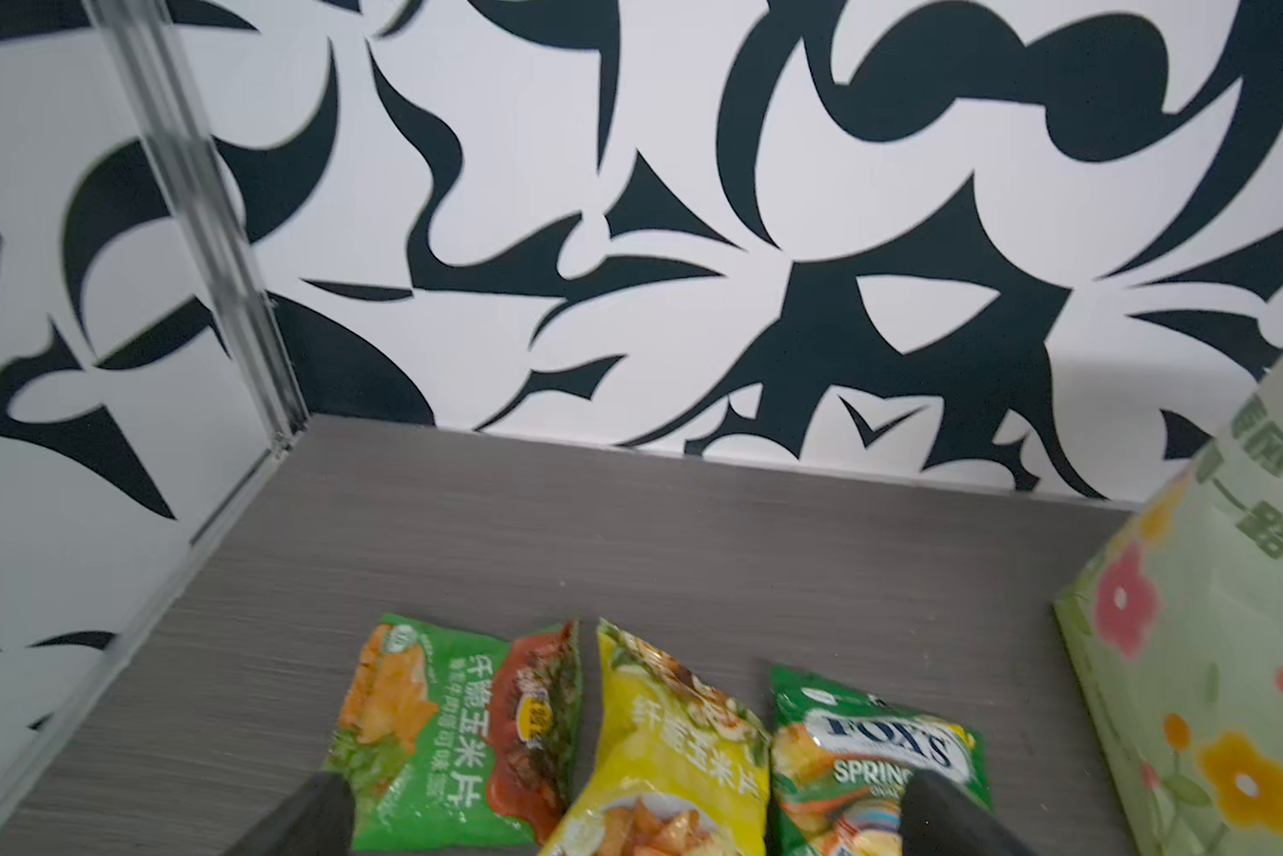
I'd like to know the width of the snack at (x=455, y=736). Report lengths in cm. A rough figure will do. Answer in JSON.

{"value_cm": 14}

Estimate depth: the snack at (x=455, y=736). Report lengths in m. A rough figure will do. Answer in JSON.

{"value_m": 0.32}

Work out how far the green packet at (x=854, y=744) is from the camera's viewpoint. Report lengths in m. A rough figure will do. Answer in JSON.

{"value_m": 0.33}

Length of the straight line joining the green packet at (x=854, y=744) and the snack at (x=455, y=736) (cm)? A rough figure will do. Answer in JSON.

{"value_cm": 23}

